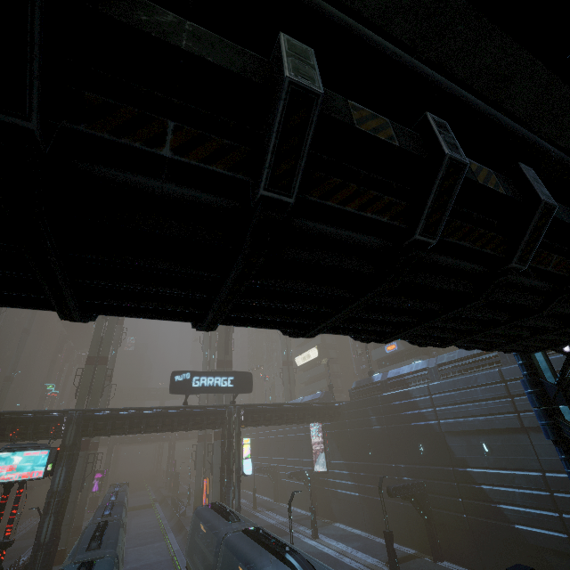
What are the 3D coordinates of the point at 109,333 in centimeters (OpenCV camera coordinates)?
(-2239, 621, 3647)

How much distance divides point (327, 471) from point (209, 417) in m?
16.5

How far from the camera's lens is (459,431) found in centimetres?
2127

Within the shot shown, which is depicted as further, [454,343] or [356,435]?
[356,435]

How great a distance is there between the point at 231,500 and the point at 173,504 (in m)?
30.3

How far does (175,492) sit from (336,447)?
151 ft

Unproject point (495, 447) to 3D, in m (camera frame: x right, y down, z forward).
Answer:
(14.13, 10.91, 19.12)

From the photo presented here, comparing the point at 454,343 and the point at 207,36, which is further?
the point at 454,343

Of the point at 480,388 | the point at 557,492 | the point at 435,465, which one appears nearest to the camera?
the point at 557,492

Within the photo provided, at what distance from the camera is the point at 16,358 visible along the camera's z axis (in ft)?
174

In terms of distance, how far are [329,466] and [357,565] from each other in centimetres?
1306

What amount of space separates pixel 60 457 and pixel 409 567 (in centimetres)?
2748

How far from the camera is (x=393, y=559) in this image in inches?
762

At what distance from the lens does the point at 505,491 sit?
1811cm

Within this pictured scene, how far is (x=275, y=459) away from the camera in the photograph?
47.5m

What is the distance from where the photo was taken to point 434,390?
2348 cm

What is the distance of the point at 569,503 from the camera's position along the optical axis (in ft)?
50.6

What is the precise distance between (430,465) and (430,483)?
1.24m

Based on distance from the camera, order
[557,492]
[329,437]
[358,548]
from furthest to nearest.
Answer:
1. [329,437]
2. [358,548]
3. [557,492]

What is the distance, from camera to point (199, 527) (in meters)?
19.2

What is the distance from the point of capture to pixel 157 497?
2494 inches

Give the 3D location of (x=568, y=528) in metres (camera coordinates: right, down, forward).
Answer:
(15.26, 13.10, 15.33)
